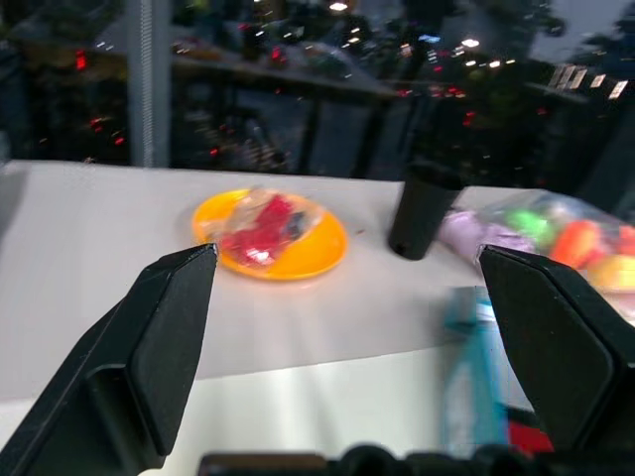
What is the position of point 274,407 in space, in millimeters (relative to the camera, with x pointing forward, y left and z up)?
(290, 33, -125)

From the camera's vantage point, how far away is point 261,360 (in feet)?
1.053

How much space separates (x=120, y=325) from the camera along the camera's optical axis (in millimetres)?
65

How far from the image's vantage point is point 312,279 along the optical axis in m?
0.423

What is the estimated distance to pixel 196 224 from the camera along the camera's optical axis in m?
0.427

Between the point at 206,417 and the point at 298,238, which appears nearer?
the point at 206,417

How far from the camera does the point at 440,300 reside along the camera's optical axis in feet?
1.423

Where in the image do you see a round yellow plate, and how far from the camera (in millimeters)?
(317, 253), 446 millimeters

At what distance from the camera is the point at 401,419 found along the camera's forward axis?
0.977 feet

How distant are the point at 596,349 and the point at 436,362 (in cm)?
31.3

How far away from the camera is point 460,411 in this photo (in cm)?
27.3

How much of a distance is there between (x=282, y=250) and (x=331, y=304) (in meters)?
0.077

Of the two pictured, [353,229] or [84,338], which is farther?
[353,229]

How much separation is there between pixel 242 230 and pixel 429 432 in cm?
25.7

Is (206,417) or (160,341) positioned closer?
(160,341)

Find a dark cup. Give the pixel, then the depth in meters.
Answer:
[423, 213], 0.456 meters

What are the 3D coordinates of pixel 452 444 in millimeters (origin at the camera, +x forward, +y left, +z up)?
(266, -92, -141)

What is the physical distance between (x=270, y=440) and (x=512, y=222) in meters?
0.459

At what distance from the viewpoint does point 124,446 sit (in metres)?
0.064
